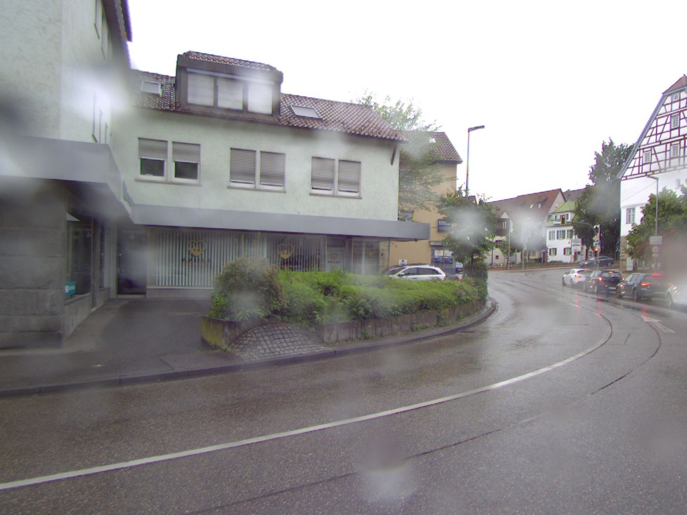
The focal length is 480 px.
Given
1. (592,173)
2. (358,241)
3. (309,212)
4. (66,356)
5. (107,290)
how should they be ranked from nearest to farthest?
1. (66,356)
2. (107,290)
3. (309,212)
4. (358,241)
5. (592,173)

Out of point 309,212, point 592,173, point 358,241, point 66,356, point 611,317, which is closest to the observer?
point 66,356

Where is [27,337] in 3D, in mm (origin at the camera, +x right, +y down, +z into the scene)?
(-5629, 1381, 8689)

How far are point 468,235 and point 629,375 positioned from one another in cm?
1255

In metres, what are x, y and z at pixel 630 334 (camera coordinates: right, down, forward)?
(6.91, 1.78, 11.54)

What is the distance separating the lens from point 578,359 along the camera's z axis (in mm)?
8486

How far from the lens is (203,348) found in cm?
924

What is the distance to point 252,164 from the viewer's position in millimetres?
19302

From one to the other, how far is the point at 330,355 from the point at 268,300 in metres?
1.66

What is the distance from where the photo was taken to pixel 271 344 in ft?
30.2

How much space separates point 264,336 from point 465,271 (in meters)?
11.9

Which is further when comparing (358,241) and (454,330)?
(358,241)

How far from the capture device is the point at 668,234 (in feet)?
135

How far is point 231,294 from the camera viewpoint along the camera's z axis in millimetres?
9604

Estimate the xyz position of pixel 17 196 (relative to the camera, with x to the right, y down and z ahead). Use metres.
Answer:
(-5.76, -1.04, 8.70)

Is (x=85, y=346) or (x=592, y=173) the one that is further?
(x=592, y=173)

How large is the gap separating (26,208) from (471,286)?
13668 millimetres

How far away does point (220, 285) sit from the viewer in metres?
9.91

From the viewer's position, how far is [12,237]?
8663 millimetres

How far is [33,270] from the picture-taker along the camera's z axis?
876 centimetres

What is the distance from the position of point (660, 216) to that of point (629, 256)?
1182 cm

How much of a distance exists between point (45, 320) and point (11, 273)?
967 millimetres

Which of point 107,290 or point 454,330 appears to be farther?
point 107,290
